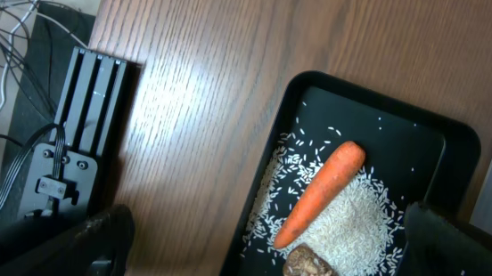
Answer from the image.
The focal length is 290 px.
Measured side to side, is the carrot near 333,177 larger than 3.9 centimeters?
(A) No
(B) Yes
A
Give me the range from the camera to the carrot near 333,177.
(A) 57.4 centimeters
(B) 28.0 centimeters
B
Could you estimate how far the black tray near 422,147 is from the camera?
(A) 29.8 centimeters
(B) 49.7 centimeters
A
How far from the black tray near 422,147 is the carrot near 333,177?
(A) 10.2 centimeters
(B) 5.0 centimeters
A
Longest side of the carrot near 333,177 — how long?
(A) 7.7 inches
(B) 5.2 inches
B
